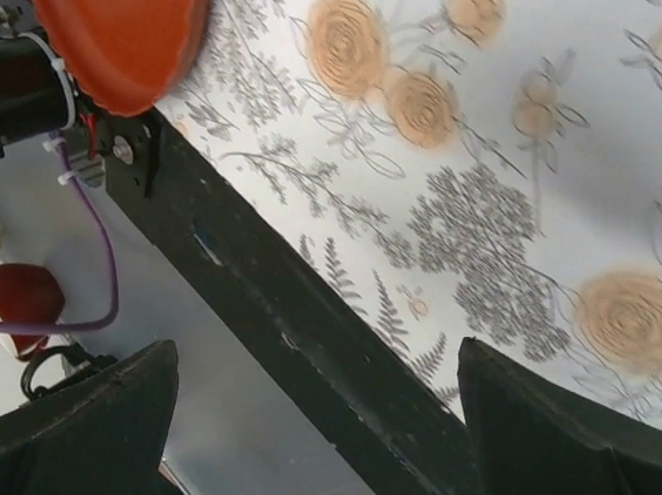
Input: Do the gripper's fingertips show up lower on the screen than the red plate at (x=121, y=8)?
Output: Yes.
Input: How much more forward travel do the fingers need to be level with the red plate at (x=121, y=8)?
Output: Roughly 8.9 in ahead of the tips.
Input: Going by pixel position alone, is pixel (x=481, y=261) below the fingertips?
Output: No.
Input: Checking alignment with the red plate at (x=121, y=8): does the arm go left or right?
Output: My answer: left.
